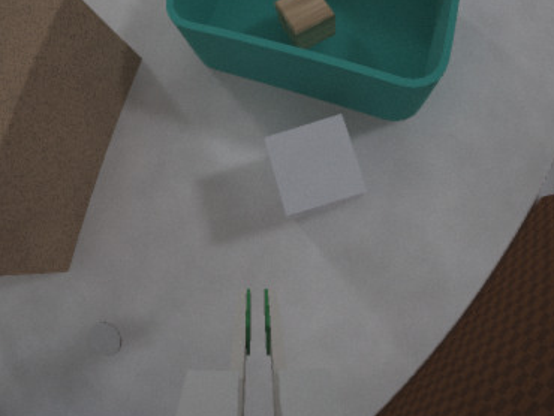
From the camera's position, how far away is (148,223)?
243mm

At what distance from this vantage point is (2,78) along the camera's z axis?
0.524ft

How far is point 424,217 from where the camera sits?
0.222 meters

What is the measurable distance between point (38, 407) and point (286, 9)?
0.337m

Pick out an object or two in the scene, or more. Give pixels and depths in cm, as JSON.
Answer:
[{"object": "cube", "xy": [315, 166], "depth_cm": 19.1}, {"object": "box", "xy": [3, 126], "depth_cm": 15.7}]

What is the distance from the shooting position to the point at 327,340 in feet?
0.735

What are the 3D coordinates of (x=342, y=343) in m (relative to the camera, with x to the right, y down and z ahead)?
(0.038, 0.080, 0.223)

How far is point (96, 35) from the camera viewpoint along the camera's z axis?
0.195m

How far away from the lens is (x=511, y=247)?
3.164 ft

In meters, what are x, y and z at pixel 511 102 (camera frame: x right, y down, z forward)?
(0.152, -0.061, 0.218)

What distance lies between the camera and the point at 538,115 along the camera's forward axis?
0.706 ft

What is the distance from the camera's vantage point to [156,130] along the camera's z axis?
246 millimetres
